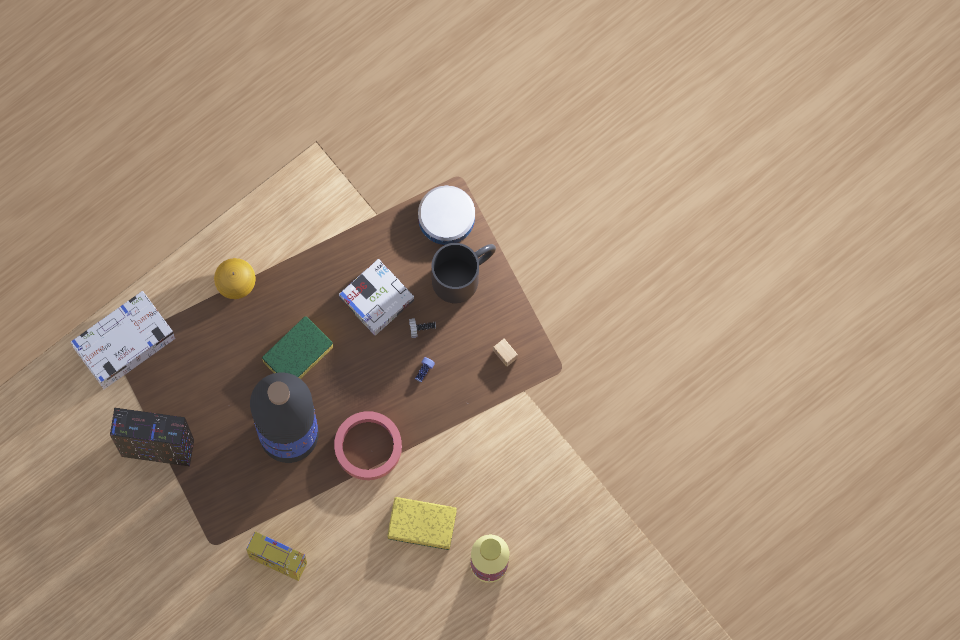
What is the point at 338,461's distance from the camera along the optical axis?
4.740 metres

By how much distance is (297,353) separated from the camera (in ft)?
15.604

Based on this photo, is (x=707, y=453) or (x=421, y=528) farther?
(x=707, y=453)

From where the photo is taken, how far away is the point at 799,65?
5.537 meters

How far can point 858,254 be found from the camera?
17.928 ft

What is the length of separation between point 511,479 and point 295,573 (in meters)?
0.356

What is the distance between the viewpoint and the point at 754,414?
5.402 meters

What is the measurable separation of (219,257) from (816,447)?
1154 mm

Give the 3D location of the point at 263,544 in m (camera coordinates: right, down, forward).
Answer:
(-0.312, 0.323, 4.635)

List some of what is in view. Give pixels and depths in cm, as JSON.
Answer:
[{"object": "box", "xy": [123, 340], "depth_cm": 473.3}]

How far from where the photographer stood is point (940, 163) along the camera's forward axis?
18.050 feet

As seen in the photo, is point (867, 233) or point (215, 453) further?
point (867, 233)

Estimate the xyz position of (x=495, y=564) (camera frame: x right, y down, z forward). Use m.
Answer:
(0.022, 0.349, 4.600)

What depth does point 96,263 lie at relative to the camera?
17.865 ft

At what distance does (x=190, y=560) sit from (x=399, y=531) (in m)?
0.310

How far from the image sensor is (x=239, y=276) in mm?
4753

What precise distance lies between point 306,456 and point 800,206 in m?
1.156
